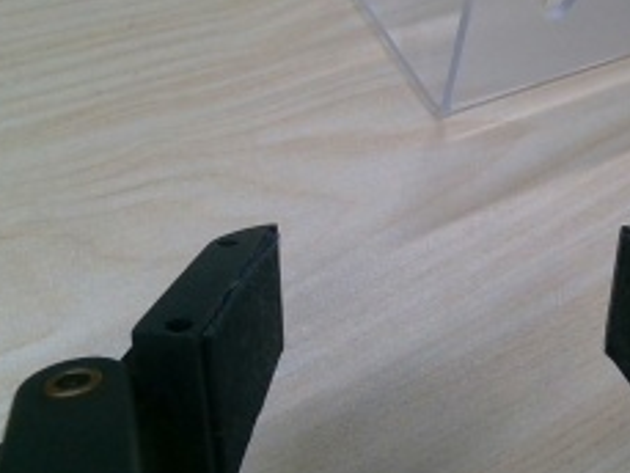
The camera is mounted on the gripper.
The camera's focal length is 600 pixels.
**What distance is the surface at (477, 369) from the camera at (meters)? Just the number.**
0.129

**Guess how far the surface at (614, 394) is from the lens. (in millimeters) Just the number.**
125

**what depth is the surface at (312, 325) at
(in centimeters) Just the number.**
13.6

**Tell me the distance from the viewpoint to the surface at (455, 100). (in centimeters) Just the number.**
16.4

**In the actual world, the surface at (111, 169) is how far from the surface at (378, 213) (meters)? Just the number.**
0.068

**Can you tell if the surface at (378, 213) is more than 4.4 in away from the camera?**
yes

